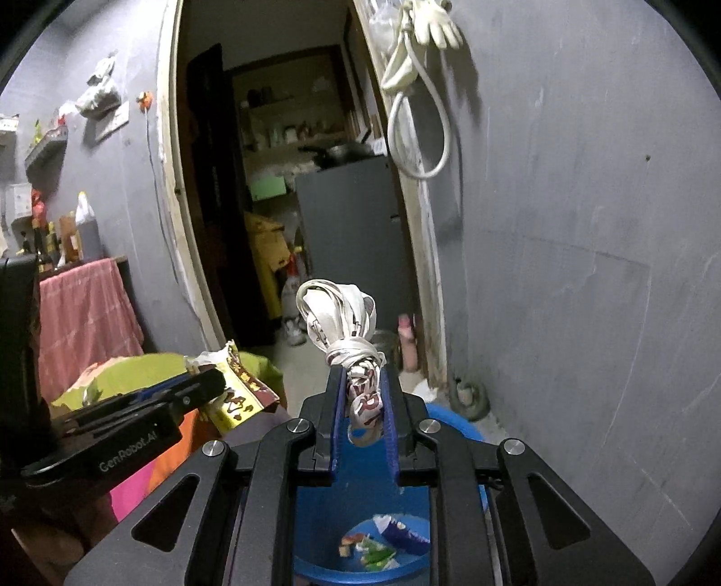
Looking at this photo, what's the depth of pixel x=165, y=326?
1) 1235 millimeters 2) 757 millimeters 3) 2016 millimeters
2

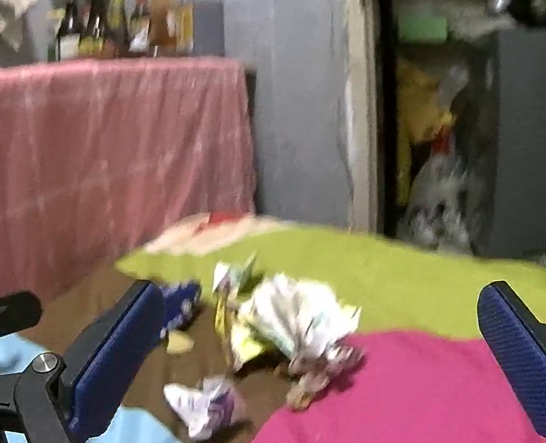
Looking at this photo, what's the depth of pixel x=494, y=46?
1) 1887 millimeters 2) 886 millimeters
2

